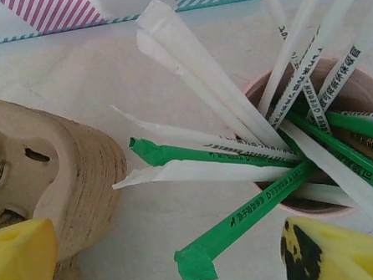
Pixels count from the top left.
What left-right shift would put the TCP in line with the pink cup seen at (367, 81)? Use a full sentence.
The sideways correction needed to align the end effector with the pink cup seen at (367, 81) is 11.8cm right.
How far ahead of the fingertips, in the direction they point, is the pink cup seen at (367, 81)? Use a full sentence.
Along the tool axis, the pink cup seen at (367, 81) sits beyond the tool tip by 11.2cm.
